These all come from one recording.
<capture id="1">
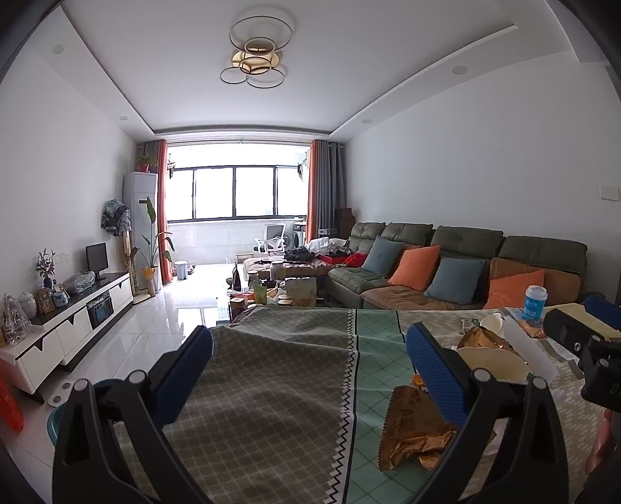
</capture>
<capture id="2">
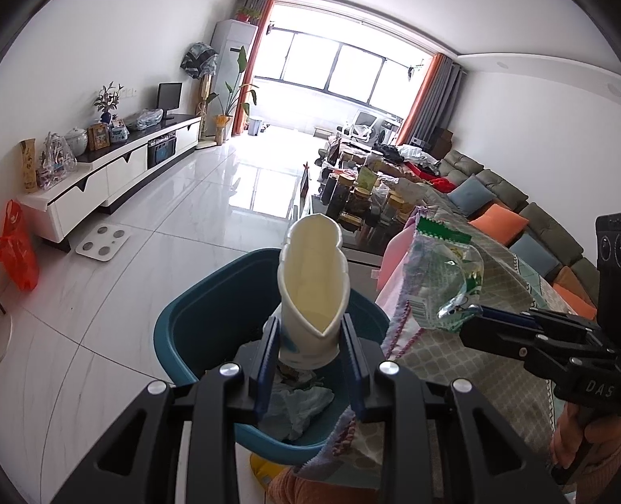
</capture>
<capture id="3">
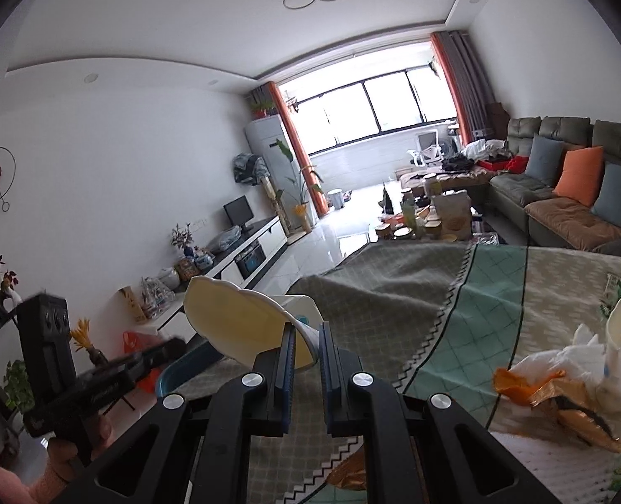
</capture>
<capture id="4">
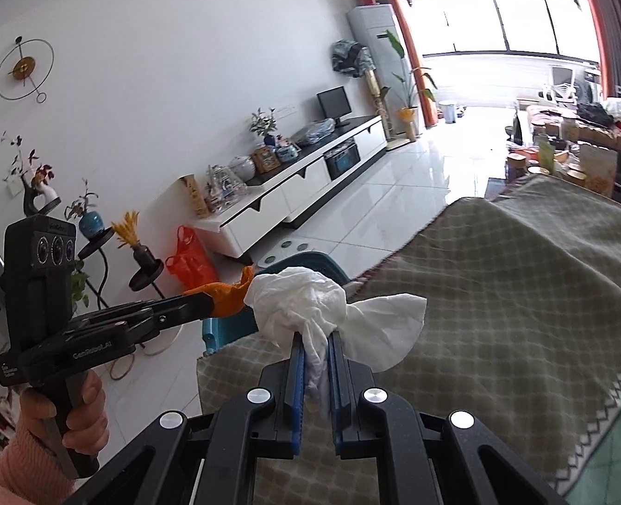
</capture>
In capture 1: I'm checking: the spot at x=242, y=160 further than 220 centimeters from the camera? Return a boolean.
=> True
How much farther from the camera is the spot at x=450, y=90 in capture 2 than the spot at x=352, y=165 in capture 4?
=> 41.5 centimeters.
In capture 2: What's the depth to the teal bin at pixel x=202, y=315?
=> Around 23.1 centimeters.
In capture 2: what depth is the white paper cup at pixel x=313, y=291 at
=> Around 10.9 centimeters.
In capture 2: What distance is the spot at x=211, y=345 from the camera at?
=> Around 26.9 centimeters.
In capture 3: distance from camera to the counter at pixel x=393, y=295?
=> Around 30.1 centimeters.
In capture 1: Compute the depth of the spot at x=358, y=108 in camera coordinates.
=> Around 267.4 centimeters.
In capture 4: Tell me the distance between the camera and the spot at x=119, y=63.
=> Around 113.2 centimeters.
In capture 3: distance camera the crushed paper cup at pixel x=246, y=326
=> Around 13.2 centimeters.
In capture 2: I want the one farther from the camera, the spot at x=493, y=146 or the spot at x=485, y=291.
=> The spot at x=493, y=146.
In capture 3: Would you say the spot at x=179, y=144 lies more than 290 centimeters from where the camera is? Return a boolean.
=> False
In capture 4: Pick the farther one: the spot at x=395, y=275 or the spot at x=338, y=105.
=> The spot at x=338, y=105.
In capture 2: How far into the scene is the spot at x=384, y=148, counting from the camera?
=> Around 263.6 centimeters.
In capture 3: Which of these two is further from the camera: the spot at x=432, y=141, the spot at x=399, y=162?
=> The spot at x=399, y=162.
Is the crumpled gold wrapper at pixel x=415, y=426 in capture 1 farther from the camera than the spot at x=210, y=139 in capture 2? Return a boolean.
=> False
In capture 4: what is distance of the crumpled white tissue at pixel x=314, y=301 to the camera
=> Around 12.8 centimeters.
